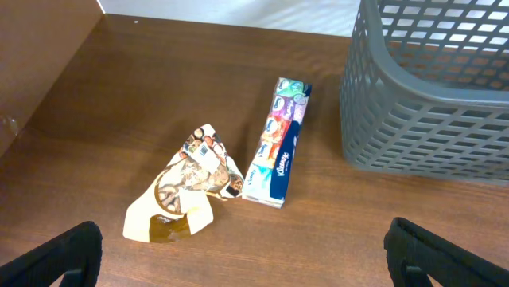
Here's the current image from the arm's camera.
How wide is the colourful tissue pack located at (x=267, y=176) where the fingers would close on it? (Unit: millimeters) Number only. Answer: 65
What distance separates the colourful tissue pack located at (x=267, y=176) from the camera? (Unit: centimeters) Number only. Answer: 44.0
